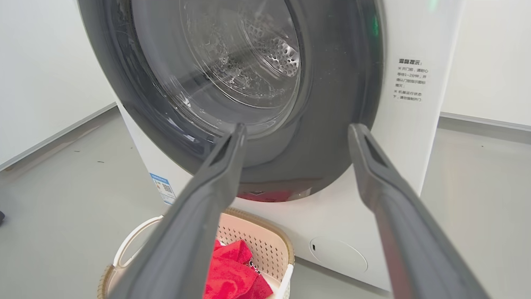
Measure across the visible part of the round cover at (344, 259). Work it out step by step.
True size ≈ 10.8 cm
Edges: (309, 242), (366, 270)
Size in pixels = sqrt((366 - 309)^2 + (270 - 242)^2) = 64 px
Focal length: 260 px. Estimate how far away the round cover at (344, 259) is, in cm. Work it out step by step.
Depth = focal length * true size / size in pixels = 260 * 10.8 / 64 = 43.9 cm
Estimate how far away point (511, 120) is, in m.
0.784
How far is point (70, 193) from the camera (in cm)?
80.6
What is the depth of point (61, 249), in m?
0.626
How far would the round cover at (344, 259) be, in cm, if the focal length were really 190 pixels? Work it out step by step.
Depth = focal length * true size / size in pixels = 190 * 10.8 / 64 = 32.1 cm
